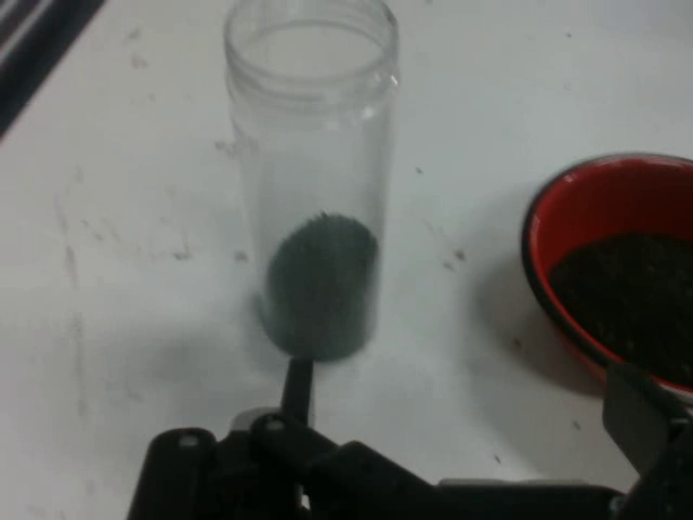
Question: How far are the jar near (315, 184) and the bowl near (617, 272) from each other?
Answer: around 0.194 m

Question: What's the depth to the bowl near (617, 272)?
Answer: around 0.353 m

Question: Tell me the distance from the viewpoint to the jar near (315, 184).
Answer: around 0.244 m

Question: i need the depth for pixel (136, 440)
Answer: around 0.320 m

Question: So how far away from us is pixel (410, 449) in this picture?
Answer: around 0.317 m

